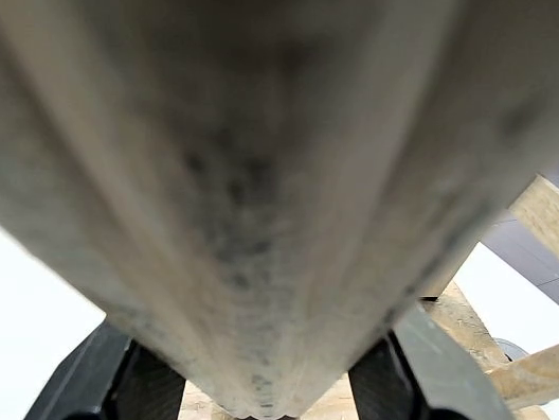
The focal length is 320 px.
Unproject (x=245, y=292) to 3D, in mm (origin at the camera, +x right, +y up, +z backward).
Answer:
(-5, -13, -49)

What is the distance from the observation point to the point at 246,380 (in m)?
0.069

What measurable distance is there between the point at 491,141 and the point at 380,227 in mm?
15

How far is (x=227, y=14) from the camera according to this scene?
0.031m

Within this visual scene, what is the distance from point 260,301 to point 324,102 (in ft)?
0.101

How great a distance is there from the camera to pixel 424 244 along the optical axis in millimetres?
45

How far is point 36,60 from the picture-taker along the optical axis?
3.3 cm

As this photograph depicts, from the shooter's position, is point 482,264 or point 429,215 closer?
point 429,215

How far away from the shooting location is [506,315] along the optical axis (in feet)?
0.958

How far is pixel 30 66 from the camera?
34 mm

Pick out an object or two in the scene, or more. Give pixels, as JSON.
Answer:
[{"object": "held leg", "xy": [251, 185]}]

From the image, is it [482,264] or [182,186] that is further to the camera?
[482,264]

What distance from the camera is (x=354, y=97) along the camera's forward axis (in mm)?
36

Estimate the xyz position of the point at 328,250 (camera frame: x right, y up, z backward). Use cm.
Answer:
(0.7, -0.6, -4.5)

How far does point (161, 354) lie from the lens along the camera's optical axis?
63mm
